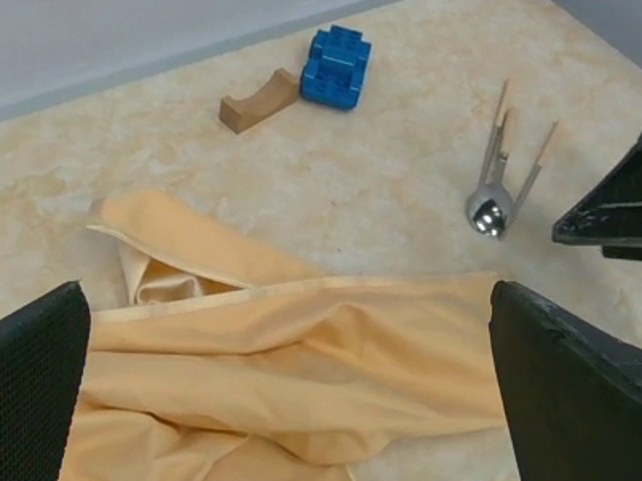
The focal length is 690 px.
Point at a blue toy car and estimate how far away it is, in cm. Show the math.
Pixel: (340, 51)
Edge pixels: (308, 59), (364, 73)
Size in the image = sqrt((364 - 308)^2 + (73 - 59)^2) = 58 px
True size ≈ 5.3 cm
Distance = focal length * true size / size in the image = 690 * 5.3 / 58 = 63.1 cm
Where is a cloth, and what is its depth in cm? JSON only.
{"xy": [265, 366], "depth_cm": 44.4}
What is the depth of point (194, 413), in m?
0.393
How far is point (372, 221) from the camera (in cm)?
56.9
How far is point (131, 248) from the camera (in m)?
0.481
